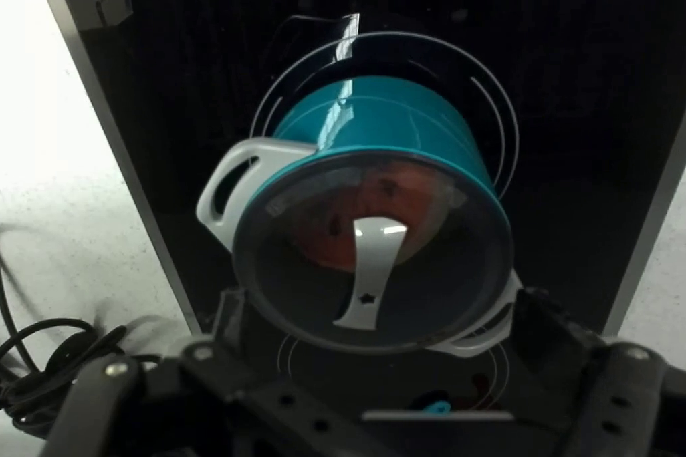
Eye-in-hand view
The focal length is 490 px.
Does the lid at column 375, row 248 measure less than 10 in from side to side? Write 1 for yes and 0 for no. 1
